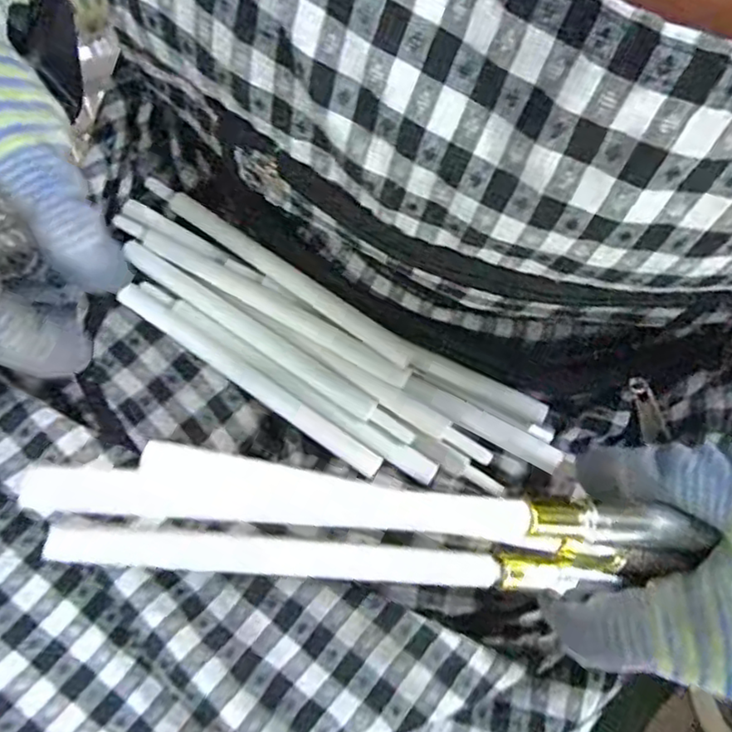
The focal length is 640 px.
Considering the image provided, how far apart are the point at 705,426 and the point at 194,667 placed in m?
0.230

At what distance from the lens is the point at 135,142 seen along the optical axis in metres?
0.306

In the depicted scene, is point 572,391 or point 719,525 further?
point 572,391

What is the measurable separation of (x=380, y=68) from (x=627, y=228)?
78 mm

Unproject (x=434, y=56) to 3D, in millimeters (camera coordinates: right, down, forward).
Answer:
(18, -80, 160)

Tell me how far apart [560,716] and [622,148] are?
0.718 ft

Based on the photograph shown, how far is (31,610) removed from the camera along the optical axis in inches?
9.43

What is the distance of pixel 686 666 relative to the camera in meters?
0.202

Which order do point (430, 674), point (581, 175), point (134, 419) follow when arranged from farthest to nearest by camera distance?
point (134, 419) > point (430, 674) > point (581, 175)

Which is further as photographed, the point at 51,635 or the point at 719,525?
the point at 51,635

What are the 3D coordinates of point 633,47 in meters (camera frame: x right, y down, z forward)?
(0.056, -0.067, 0.132)

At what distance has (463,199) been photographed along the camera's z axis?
0.594 ft

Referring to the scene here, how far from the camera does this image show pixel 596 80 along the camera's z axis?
141 mm

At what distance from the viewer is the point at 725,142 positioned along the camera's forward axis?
5.53 inches

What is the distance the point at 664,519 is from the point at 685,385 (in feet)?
0.300

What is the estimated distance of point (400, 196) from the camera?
0.637ft

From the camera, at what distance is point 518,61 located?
0.151 m

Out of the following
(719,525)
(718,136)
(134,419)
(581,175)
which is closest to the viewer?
(718,136)

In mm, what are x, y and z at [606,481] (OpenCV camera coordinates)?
(86, 41, 232)

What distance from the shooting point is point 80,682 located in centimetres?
24.1

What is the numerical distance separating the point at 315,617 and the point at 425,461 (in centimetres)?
7.4

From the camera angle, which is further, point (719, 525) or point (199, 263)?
point (199, 263)
